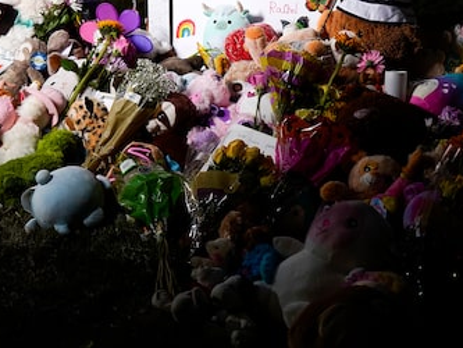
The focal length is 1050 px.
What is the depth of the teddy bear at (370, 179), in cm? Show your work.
Edge pixels: (348, 174), (399, 174)
Physical size ≈ 17.0 cm
Size in pixels = 399 − 348 = 51 px
Distance = focal length × physical size / size in pixels = 1050 × 17.0 / 51 = 350.0 cm
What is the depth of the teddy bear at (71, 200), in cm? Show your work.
Edge pixels: (20, 199), (108, 198)
Physical size ≈ 31.9 cm
Size in pixels = √((108 − 20)² + (199 − 198)²) = 88 px
Distance = focal length × physical size / size in pixels = 1050 × 31.9 / 88 = 380.6 cm
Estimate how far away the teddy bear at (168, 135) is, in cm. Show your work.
Edge pixels: (179, 93), (166, 156)
Physical size ≈ 26.7 cm
Size in pixels = √((179 − 166)² + (156 − 93)²) = 64 px
Distance = focal length × physical size / size in pixels = 1050 × 26.7 / 64 = 438.0 cm
